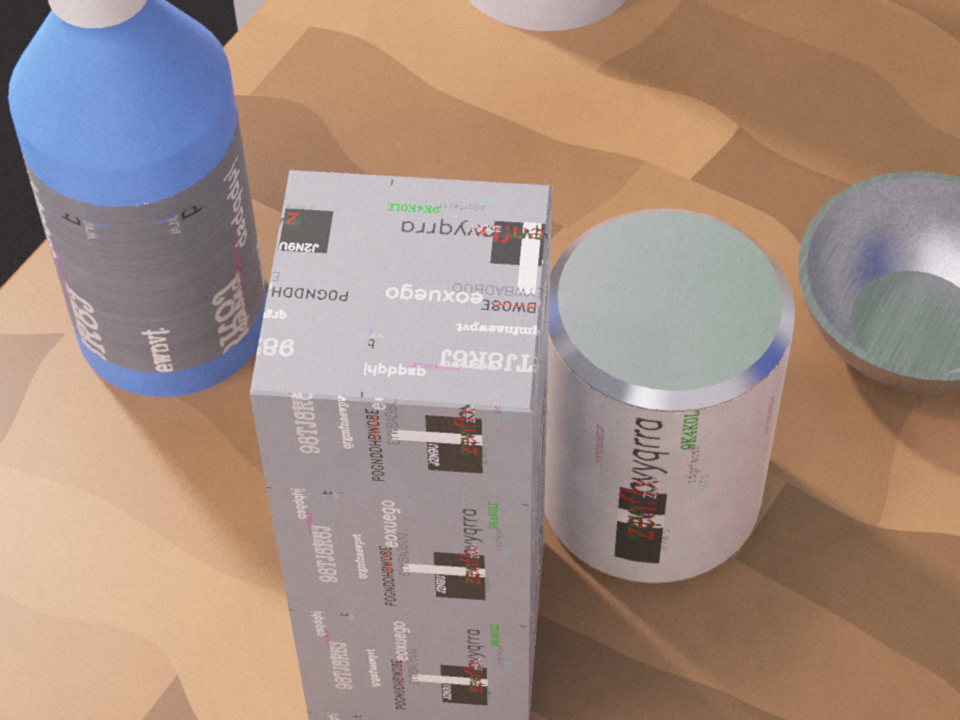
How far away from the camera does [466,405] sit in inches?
20.28

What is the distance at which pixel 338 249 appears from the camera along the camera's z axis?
542 mm

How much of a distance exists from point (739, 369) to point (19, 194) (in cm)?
69.2

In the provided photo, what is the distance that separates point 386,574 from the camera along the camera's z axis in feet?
1.925

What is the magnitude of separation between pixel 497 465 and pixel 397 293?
50 mm

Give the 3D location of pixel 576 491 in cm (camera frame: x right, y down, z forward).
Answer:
(3.0, 4.1, 66.6)

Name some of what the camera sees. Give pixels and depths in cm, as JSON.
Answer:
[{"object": "box", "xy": [408, 440], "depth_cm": 52.9}]

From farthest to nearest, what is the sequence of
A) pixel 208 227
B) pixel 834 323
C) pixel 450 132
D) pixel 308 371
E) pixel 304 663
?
pixel 450 132 > pixel 834 323 > pixel 208 227 > pixel 304 663 > pixel 308 371

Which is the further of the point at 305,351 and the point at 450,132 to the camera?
the point at 450,132

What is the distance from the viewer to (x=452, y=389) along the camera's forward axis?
1.697ft

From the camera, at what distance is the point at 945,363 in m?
0.740

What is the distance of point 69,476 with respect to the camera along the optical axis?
28.46 inches

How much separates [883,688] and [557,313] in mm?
165

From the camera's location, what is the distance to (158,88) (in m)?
0.635

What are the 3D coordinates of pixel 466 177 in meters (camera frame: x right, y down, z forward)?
(-0.005, -0.068, 0.796)

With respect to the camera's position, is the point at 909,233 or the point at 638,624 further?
the point at 909,233

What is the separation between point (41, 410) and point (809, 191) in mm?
290

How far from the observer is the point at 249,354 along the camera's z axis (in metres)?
0.748
